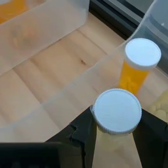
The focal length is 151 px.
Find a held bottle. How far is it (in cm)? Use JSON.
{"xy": [117, 112], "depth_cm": 8.4}
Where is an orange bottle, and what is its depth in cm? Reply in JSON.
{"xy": [140, 63], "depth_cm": 10.2}
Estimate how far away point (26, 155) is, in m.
0.03
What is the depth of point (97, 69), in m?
0.18
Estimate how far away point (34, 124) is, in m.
0.15
